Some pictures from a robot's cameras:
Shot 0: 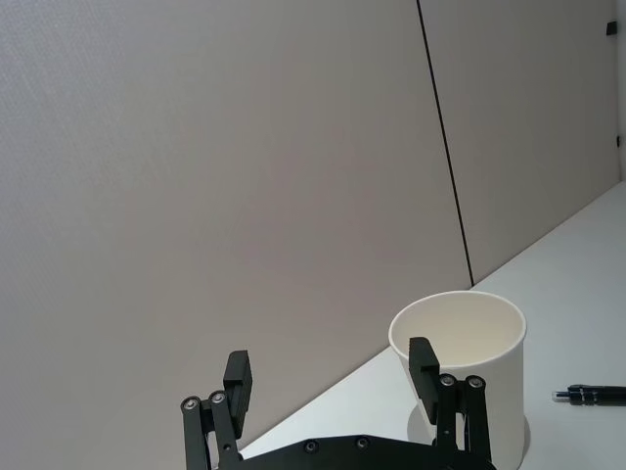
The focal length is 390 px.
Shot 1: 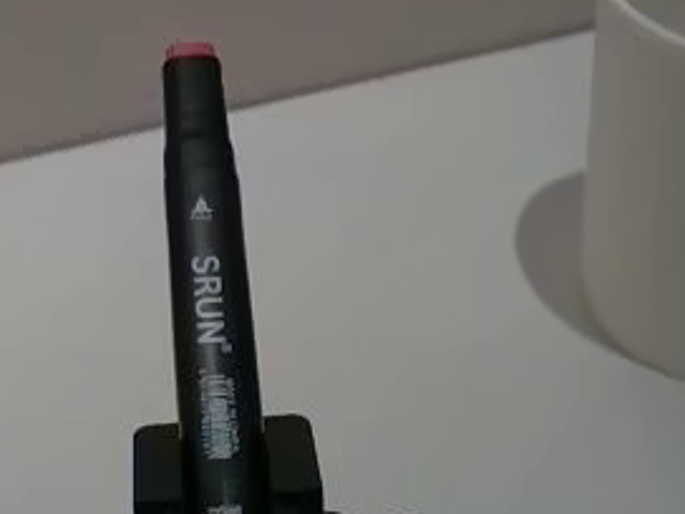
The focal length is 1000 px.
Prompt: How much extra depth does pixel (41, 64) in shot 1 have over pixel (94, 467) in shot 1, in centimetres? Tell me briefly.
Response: Around 7.7 cm, I think.

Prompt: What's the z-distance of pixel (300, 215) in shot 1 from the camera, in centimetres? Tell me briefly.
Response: 34.2 cm or so.

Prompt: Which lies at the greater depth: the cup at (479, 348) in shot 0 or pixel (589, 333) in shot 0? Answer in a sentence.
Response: It would be pixel (589, 333) in shot 0.

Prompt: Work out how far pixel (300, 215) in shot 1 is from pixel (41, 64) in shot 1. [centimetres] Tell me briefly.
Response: Around 10.8 cm, point to point.

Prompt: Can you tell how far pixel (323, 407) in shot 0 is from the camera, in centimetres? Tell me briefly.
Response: 38.0 cm from the camera.

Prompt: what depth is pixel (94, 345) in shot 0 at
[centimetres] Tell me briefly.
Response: Roughly 29.0 cm.

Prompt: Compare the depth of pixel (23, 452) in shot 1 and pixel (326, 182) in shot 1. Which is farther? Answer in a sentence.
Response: I think pixel (326, 182) in shot 1.

